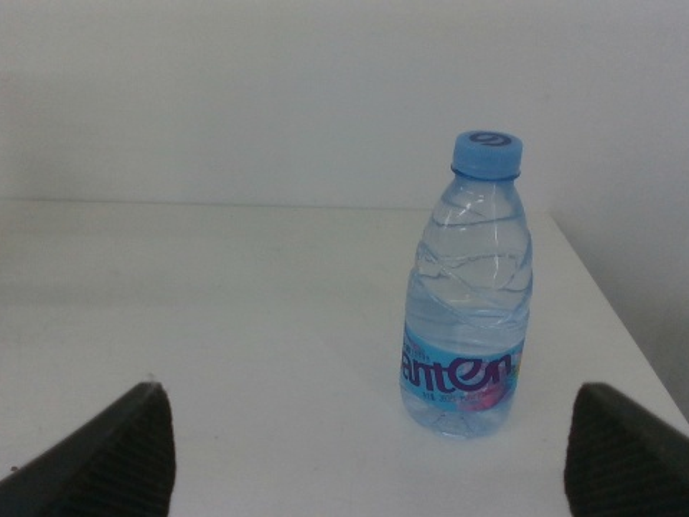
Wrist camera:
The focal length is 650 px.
Give me the depth of the spot at pixel <264, 464>. (in cm) Round it. Just the number. 35
How far is the spot at pixel <170, 280> away from the spot at pixel <609, 168>? (in cm) Round it. Just the number. 43
Determine the distance from the spot at pixel <656, 234> to the spot at pixel <264, 464>. (in cm) Round it. Just the number. 51
What's the distance to the spot at pixel <609, 168> from the camera position? (in cm) Round it. Just the number. 64
Measure the straight-line distance from the spot at pixel <322, 214> to the spot at pixel <6, 417>. (in cm) Round it. Just the number. 35
Is the spot at pixel <170, 280> or is the spot at pixel <546, 460> the farther one from the camera? spot at pixel <170, 280>
distance camera the spot at pixel <656, 234>
(in cm) Round it. Just the number. 68
